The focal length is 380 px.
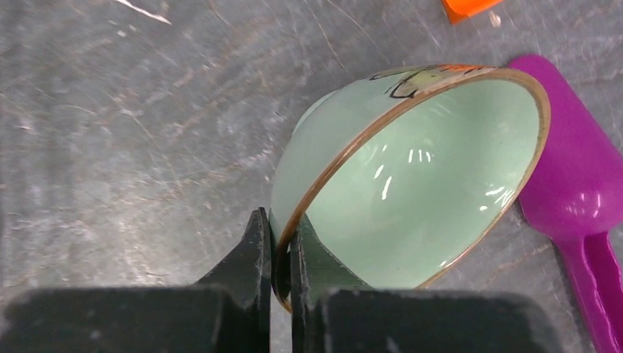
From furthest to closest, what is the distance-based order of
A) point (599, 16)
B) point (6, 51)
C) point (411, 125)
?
point (599, 16) → point (6, 51) → point (411, 125)

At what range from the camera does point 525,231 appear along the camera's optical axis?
0.862ft

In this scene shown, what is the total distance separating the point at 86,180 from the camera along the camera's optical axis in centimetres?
21.5

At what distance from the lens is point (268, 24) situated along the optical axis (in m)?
0.221

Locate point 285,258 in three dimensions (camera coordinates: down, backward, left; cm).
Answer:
(2.1, -9.4, 0.7)

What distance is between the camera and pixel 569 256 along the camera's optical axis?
254 millimetres

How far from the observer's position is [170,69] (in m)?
0.216

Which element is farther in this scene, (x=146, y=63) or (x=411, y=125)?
(x=146, y=63)

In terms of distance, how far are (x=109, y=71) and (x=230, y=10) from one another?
79 millimetres

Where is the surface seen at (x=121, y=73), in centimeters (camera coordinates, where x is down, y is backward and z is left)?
(-6.0, -21.1, 11.1)

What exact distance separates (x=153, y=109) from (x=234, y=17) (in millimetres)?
72

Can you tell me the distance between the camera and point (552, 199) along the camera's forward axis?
235 mm

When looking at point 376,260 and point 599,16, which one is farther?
point 599,16

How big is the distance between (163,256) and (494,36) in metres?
0.250

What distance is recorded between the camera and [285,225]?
11.0 cm

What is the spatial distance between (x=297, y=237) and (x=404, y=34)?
175mm

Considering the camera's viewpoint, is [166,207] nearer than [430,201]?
No

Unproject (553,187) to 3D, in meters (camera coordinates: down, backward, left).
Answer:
(0.007, -0.233, -0.144)

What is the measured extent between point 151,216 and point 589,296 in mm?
283

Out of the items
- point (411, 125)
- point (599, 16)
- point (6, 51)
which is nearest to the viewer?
point (411, 125)

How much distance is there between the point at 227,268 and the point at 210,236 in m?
0.151

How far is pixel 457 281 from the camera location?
0.850 ft

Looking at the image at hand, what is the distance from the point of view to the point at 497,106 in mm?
146
